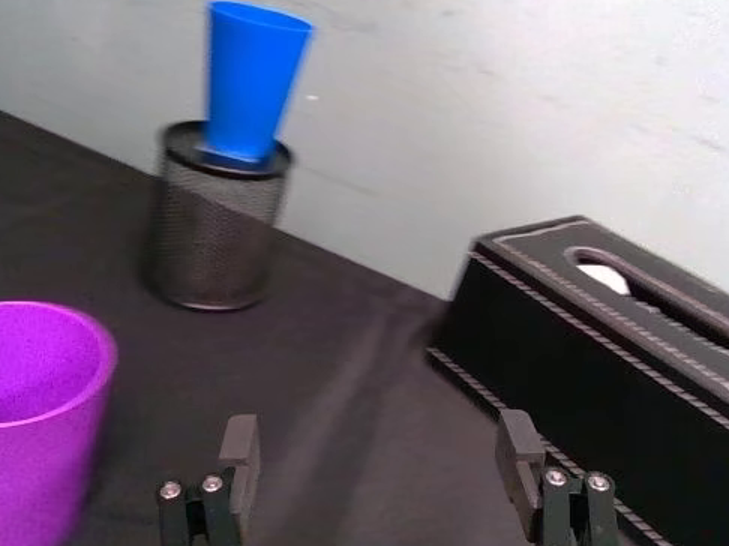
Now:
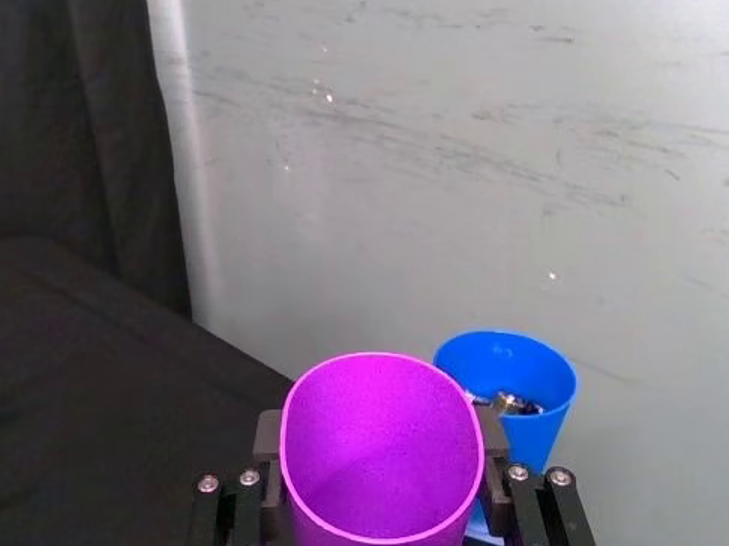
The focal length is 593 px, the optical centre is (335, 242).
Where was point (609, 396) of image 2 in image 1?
[348, 204]
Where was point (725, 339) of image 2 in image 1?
[432, 145]
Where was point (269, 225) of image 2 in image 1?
[41, 52]
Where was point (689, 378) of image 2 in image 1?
[406, 181]
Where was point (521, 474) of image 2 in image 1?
on the gripper
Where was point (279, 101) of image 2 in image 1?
out of view
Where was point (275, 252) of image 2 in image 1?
[46, 82]
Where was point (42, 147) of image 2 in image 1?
out of view
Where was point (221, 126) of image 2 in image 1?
out of view
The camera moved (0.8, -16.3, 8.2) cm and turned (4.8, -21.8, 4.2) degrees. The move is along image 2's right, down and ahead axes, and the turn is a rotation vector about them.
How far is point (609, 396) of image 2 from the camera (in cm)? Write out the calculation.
Match in image 1: (348, 204)
Lens distortion: small
With the camera's turn undone = (348, 204) rotated by (-4.8, 21.8, -4.2) degrees = (586, 243)
Parallax in y = 243 − 396 = -153 px
Pixels from centre = 243 − 242 = 1 px
Depth = (focal length × move down − pixels from centre × move ahead) ÷ parallax = (593 × (-16.3) − 1 × 8.2) ÷ (-153) = (-9665.9 − 8.2) ÷ (-153) = -9674.1 ÷ (-153) = 63.2 cm
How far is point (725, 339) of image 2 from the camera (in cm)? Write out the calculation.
Match in image 1: (432, 145)
Lens distortion: small
With the camera's turn undone = (432, 145) rotated by (-4.8, 21.8, -4.2) degrees = (682, 169)
Parallax in y = 169 − 339 = -170 px
Pixels from centre = 169 − 242 = -73 px
Depth = (focal length × move down − pixels from centre × move ahead) ÷ parallax = (593 × (-16.3) − (-73) × 8.2) ÷ (-170) = (-9665.9 − (-598.6)) ÷ (-170) = -9067.3 ÷ (-170) = 53.3 cm
